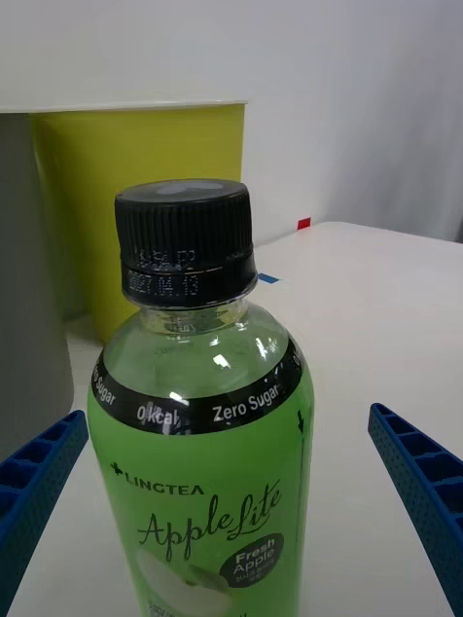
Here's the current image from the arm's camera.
Q1. I want to know how far the PET bottle at pixel (203, 463) is from the spot at (89, 552). Reply in plain English.
A1. Straight line: 187 mm.

Q2. Find the distance between the PET bottle at pixel (203, 463) and the camera. Reply in plain English.
A2. The PET bottle at pixel (203, 463) sits about 82 mm away.

Q3. Is the spot at (89, 552) further back in the scene than the spot at (278, 49)?
A3. no

